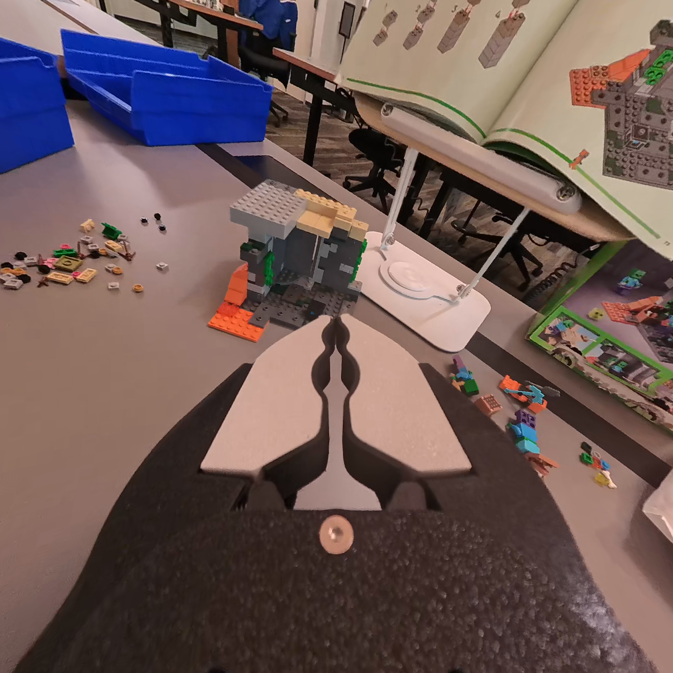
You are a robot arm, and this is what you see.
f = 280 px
From the camera, the white stand located at x=426, y=291 is more distant than the grey-and-orange brick model located at x=291, y=255 by 6.2 centimetres.
From the camera, the green set box located at x=619, y=346 is more distant than the spot at x=425, y=635 by 28.2 centimetres.
From the camera, the open instruction booklet located at x=510, y=73 is more distant than the spot at x=659, y=15 by 5.2 centimetres.
From the camera, the spot at x=97, y=212 is more distant than the spot at x=184, y=327 by 7.7 centimetres.
From the camera, the spot at x=216, y=15 is more distant than the spot at x=293, y=421 by 221.0 centimetres.
